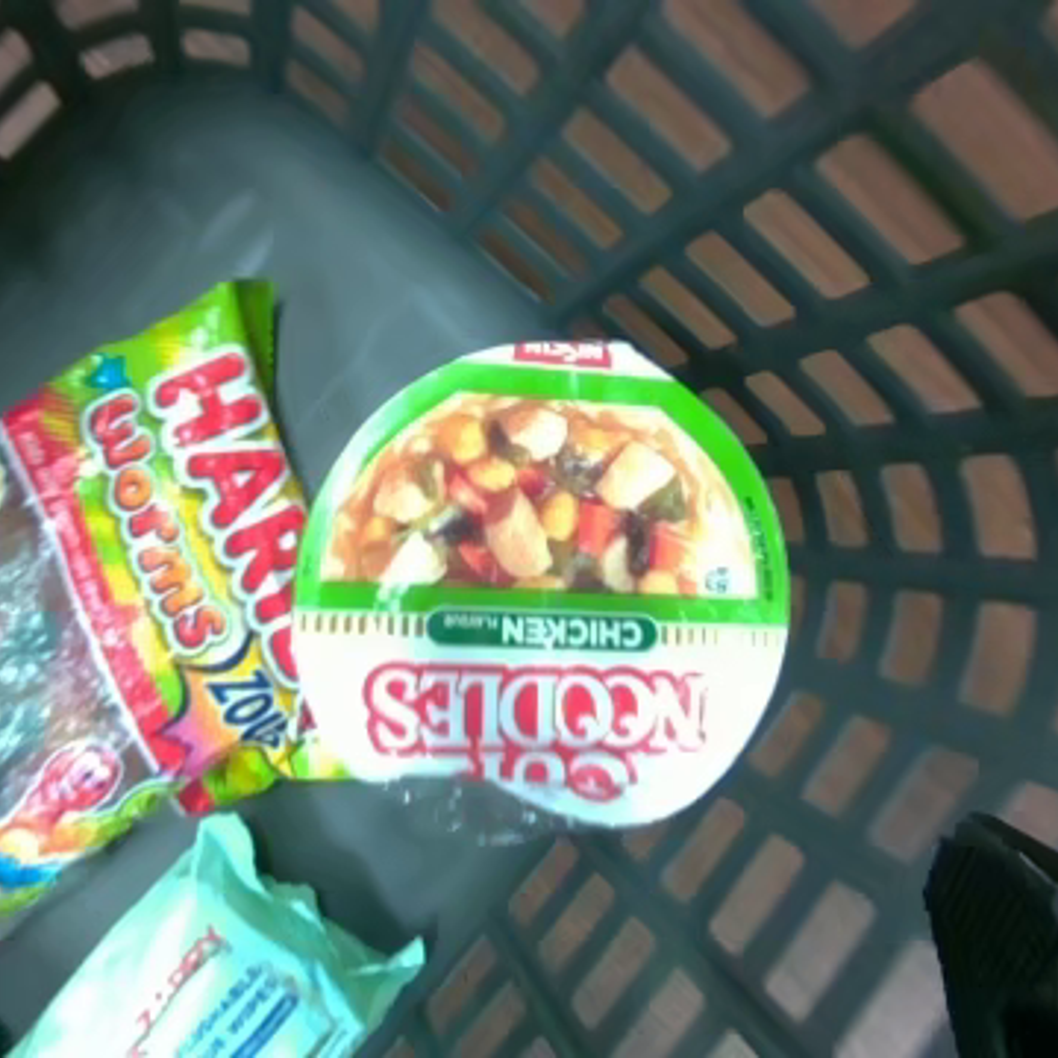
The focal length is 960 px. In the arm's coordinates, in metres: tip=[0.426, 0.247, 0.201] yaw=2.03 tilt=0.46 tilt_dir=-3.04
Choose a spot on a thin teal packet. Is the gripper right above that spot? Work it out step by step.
Thin teal packet: pixel (221, 974)
Going straight down, the gripper lands at: (379, 695)
Gap right in the picture ≈ -0.034 m
Gap up in the picture ≈ -0.088 m
Picture right, in the arm's axes = (cos(yaw), sin(yaw)) = (cos(2.03), sin(2.03)) = (-0.443, 0.896)
Picture up, in the arm's axes = (-sin(yaw), cos(yaw)) = (-0.896, -0.443)
Move = gap right · picture right + gap up · picture up = -0.034 · (-0.443, 0.896) + (-0.088) · (-0.896, -0.443) = (0.094, 0.009) m
New position = tip + move = (0.426, 0.247) + (0.094, 0.009) = (0.520, 0.256) m
Distance to move = √(0.094² + 0.009²) = 0.094 m
Lined up (within 0.02 m)? 0.094 ≥ 0.02, so no
